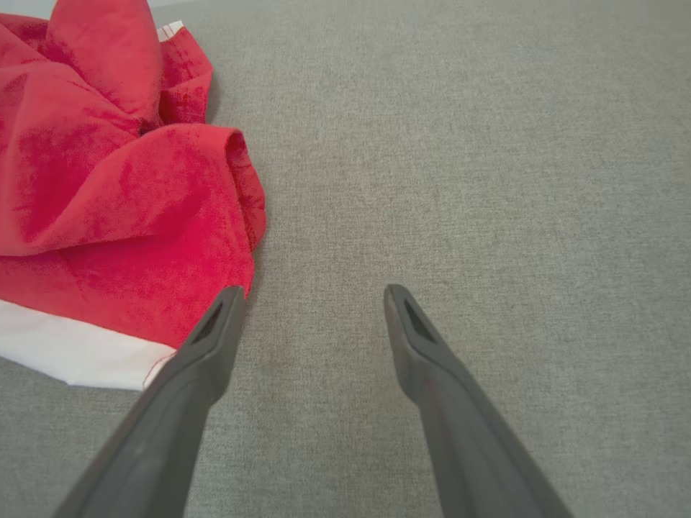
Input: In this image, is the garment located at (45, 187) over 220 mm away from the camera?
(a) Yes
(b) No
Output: b
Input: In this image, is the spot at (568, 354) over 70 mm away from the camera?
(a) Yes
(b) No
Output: a
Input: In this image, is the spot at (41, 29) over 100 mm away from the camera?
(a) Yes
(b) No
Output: a
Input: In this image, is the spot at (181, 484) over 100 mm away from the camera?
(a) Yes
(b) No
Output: b
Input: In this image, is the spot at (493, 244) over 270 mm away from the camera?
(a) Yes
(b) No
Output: b
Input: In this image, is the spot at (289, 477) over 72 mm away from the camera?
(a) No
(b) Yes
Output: b
